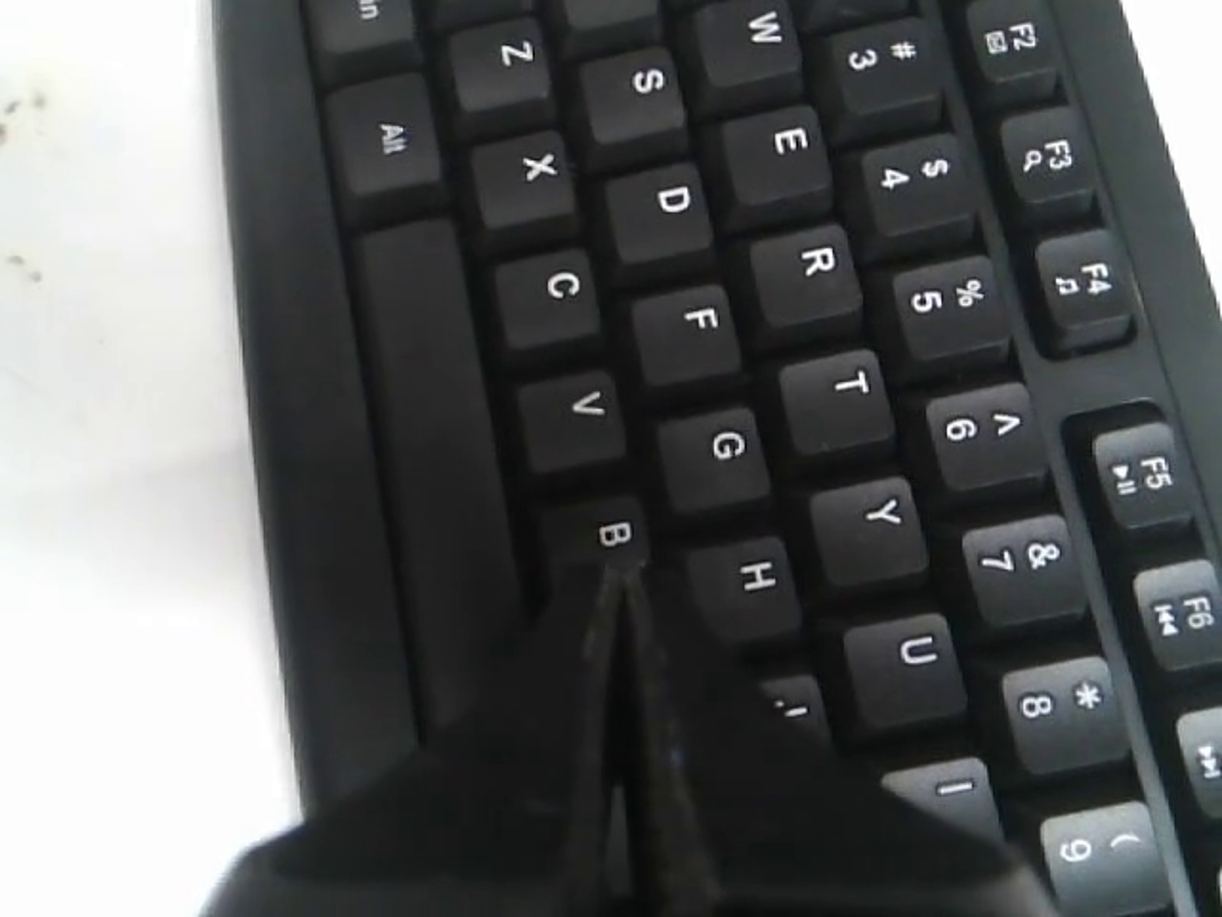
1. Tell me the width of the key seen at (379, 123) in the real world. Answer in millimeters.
The key seen at (379, 123): about 16 mm.
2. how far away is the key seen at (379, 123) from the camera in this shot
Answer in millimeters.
Close to 146 mm.
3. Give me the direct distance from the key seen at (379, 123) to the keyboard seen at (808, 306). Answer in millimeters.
Around 72 mm.
